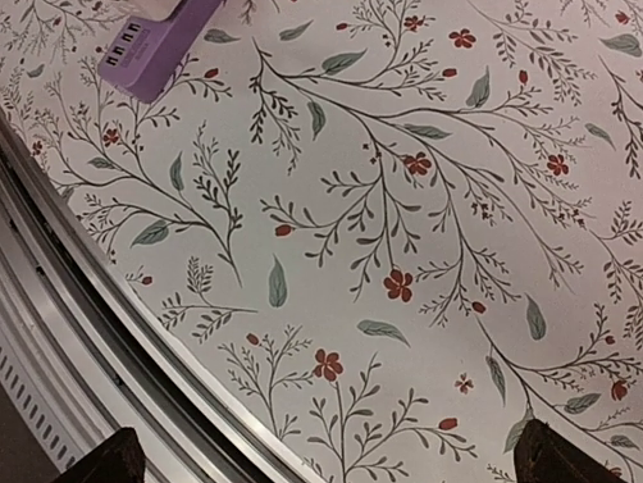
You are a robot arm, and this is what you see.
Is the spot at (431, 360) at a shallower depth than the spot at (131, 473)?
Answer: No
Taking 30cm as the threshold, is the spot at (465, 328) beyond it from the camera?
Answer: No
Taking depth into account, what's the distance between the spot at (33, 53) and the spot at (431, 360)?
Answer: roughly 46.3cm
camera to the spot at (33, 53) distance pls
Answer: Looks like 35.8cm.
For this image, determine the depth of the spot at (240, 186).
Answer: I'd say 28.1cm.
Do you think the spot at (577, 122) or the spot at (50, 109) is closer to the camera?
Answer: The spot at (577, 122) is nearer the lens.
